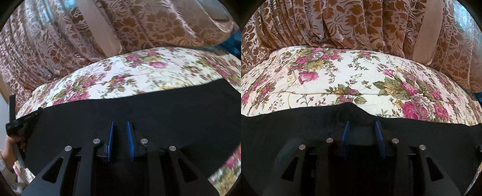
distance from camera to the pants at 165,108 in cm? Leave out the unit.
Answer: 13.0
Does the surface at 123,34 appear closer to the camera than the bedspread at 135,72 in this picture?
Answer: No
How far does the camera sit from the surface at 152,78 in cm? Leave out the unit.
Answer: 23.0
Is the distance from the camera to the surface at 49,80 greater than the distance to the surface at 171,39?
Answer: Yes
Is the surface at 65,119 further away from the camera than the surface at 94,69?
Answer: No
